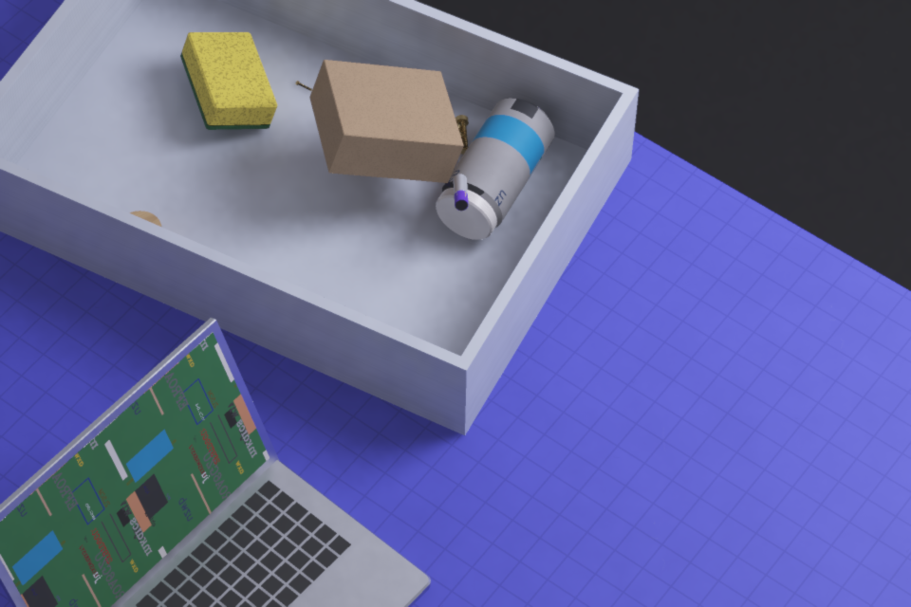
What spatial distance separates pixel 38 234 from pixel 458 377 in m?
0.502

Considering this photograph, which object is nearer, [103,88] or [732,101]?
[103,88]

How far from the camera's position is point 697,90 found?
155.76 inches

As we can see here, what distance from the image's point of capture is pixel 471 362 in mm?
2591

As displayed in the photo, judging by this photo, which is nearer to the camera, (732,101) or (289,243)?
(289,243)

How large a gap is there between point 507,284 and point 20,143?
585 mm

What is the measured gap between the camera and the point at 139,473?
251.9cm

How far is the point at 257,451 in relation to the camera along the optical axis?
8.618 ft

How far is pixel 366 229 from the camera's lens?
2.826 metres

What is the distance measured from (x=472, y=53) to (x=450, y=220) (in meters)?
0.191

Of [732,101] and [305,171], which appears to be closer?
[305,171]

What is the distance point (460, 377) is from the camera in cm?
260.0

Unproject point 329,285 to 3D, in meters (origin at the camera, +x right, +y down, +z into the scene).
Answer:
(-0.132, -0.019, 2.785)

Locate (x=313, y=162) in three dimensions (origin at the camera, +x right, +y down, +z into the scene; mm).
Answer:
(-154, -153, 2877)

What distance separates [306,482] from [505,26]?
152.9 centimetres

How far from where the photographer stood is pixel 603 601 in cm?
257.7

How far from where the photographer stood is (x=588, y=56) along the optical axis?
399.2cm

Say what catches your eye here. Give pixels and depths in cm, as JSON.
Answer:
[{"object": "jar", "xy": [496, 167], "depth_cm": 278.7}, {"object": "battery", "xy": [460, 192], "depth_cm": 273.8}]
